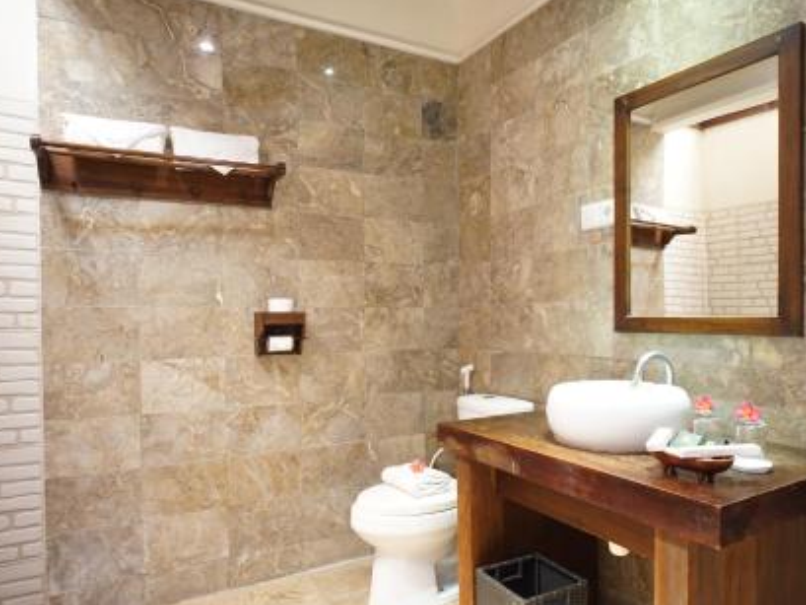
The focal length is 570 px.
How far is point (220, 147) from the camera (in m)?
2.39
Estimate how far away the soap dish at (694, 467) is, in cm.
129.1
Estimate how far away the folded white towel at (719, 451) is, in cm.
130.5
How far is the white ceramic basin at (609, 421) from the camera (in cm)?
156.4
